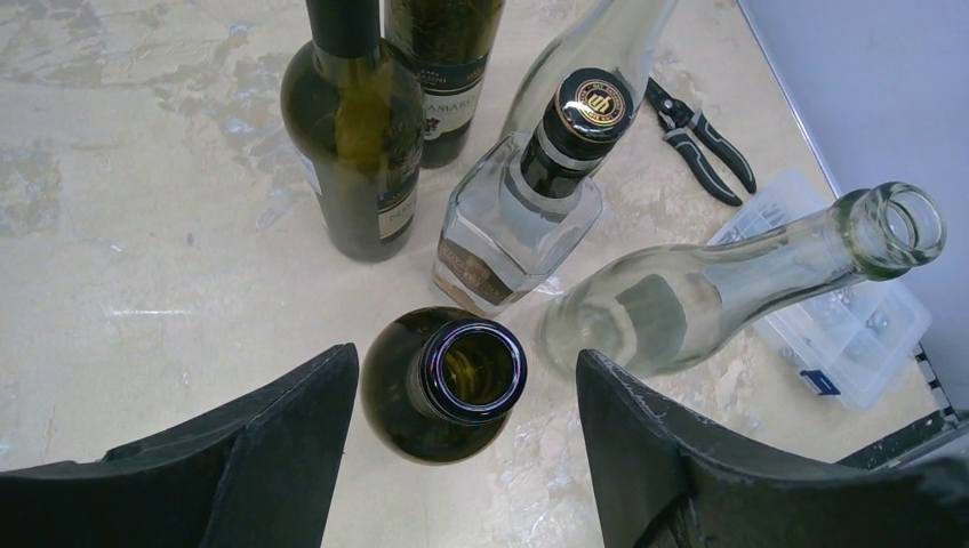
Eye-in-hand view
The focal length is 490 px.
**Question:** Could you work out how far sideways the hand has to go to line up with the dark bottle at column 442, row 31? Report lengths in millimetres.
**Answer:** Maybe 21 mm left.

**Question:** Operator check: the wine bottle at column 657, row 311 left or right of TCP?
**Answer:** Going by the photo, right.

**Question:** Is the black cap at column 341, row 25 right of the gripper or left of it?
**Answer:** That's left.

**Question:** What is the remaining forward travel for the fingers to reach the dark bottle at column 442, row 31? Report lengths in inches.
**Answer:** 8.6 in.

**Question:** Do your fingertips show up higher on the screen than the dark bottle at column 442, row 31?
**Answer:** No.

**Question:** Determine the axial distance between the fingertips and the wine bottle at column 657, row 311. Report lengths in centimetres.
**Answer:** Approx. 8.4 cm.

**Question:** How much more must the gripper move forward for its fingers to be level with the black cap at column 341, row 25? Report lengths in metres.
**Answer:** Roughly 0.115 m.

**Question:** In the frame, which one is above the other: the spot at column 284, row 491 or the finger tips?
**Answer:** In the frame, the finger tips are above the spot at column 284, row 491.

